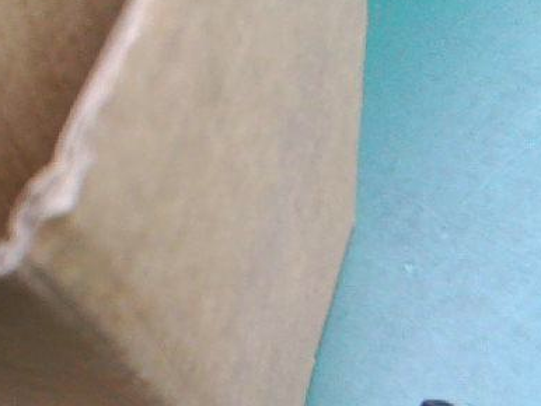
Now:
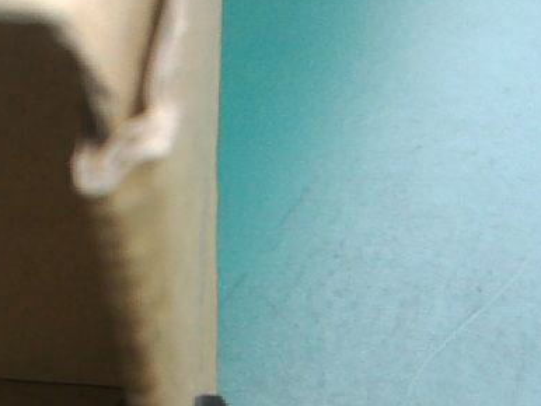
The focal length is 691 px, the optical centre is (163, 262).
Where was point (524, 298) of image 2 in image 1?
out of view
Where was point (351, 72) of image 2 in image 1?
out of view
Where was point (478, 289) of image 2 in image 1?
out of view
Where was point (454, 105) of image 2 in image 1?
out of view
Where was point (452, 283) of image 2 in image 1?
out of view
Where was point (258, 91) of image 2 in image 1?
out of view
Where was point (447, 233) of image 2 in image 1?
out of view
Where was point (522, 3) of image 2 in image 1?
out of view
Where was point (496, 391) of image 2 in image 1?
out of view
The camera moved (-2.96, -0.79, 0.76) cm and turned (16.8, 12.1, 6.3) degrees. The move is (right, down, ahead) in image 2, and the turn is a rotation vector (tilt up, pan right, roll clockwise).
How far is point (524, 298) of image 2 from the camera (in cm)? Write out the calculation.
Same point in image 1: out of view, so can't triangulate
Estimated depth ≈ 26.1 cm
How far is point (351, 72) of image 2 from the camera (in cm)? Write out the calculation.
Same point in image 1: out of view, so can't triangulate
Estimated depth ≈ 34.8 cm
